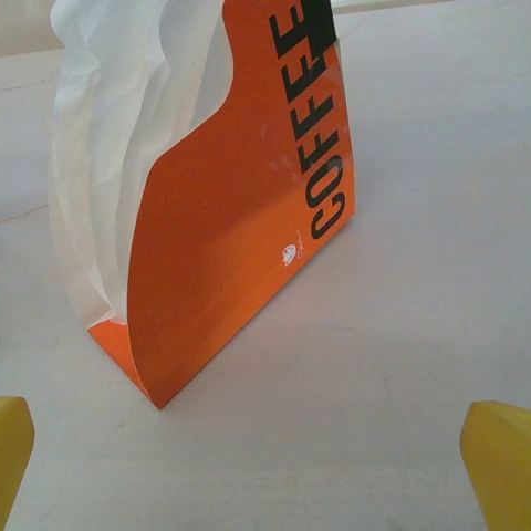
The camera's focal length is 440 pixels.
What's the approach distance from the fingertips to the orange holder at (230, 243)? Use inches.

2.9

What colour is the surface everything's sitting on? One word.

White

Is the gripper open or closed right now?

The gripper is open.

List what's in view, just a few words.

Orange holder, white paper filters, yellow gripper fingertips

